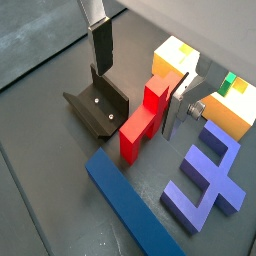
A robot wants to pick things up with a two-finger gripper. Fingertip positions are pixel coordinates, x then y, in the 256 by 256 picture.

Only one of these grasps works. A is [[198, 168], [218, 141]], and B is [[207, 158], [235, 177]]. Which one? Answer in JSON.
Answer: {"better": "B", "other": "too_narrow"}

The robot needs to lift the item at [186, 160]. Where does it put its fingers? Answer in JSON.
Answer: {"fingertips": [[178, 159], [213, 210]]}

